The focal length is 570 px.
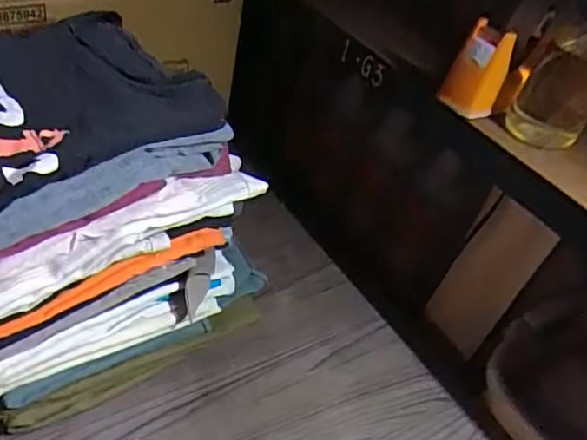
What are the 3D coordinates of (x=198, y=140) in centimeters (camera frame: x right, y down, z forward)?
(-9.6, -7.6, 55.7)

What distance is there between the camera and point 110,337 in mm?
608

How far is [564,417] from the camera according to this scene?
0.82 meters

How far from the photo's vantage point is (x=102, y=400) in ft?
2.00

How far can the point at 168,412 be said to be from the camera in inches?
24.71

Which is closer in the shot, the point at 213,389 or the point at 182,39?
the point at 213,389

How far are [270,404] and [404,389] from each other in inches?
6.78

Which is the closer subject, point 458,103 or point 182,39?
point 458,103

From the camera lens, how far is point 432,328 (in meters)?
0.96

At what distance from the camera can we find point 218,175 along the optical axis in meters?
0.62

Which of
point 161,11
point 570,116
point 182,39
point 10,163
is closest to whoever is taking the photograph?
point 10,163

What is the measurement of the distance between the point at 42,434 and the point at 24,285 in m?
0.18

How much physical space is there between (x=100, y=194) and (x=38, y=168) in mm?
63

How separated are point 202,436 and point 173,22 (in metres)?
0.61

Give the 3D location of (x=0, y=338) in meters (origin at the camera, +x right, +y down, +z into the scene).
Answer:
(-0.288, 0.116, 0.516)

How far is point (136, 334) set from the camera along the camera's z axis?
630 millimetres

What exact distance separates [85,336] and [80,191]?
188mm

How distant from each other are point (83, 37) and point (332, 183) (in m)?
0.83

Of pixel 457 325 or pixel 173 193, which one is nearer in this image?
pixel 173 193

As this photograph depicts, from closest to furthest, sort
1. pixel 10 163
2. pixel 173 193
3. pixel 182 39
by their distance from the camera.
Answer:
pixel 10 163
pixel 173 193
pixel 182 39

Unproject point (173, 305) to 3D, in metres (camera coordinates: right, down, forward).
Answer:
(-0.143, 0.101, 0.650)

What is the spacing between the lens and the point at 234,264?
0.75 metres

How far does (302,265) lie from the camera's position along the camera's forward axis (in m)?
0.86
